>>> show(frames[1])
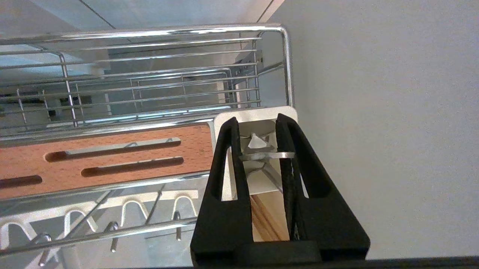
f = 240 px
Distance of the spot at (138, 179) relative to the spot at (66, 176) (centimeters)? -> 6.0
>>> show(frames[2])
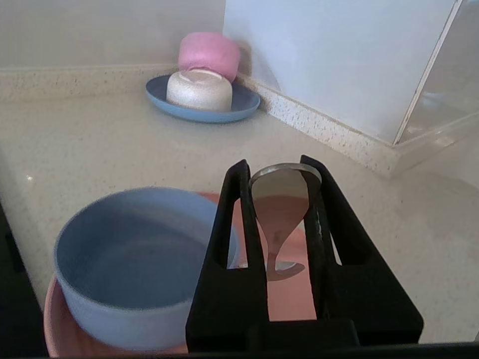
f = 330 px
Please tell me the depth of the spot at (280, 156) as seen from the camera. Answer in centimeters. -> 47.8
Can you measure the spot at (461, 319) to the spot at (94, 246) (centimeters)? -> 30.4
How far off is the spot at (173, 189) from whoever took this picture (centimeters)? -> 24.0
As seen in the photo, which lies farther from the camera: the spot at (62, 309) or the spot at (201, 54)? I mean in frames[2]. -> spot at (201, 54)
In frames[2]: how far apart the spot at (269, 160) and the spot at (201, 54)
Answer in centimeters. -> 24.5
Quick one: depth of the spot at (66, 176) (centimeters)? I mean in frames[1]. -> 20.8
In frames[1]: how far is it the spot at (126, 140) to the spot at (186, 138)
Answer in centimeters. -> 5.2
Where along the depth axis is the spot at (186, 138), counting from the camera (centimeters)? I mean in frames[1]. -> 22.1
